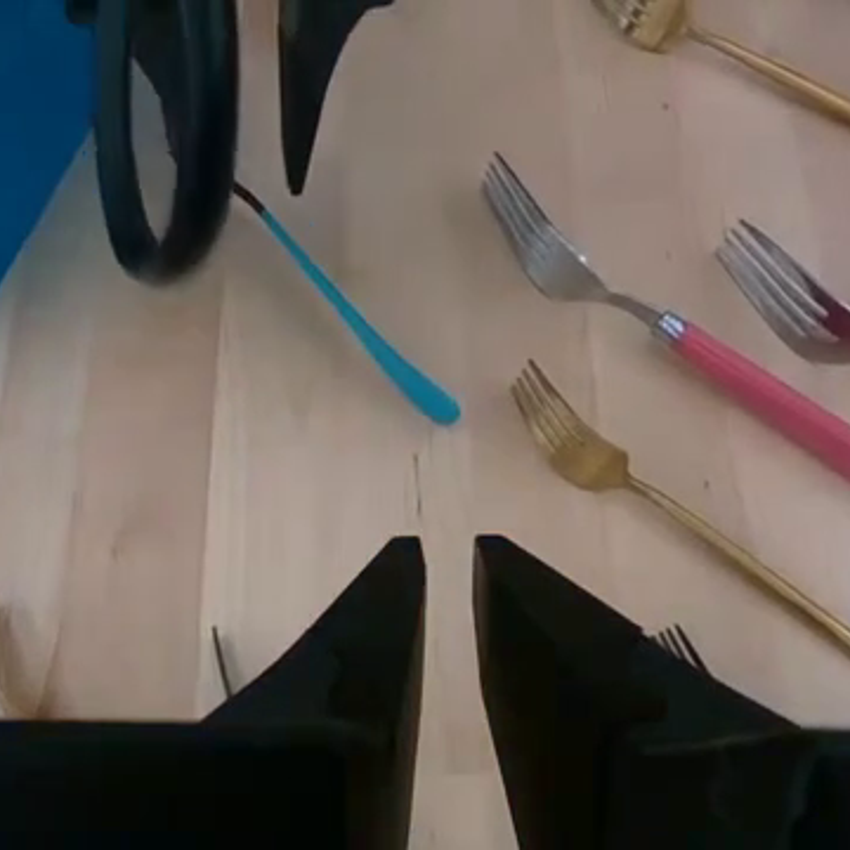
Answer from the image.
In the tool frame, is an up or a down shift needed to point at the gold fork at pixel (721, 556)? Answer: down
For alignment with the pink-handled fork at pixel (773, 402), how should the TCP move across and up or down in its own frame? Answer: right by 130 mm / down by 26 mm
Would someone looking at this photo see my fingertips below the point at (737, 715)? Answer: no
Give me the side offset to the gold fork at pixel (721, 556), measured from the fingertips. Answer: right by 110 mm
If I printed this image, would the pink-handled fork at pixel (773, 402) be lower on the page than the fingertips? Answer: no
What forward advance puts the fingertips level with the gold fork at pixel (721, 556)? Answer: ~137 mm
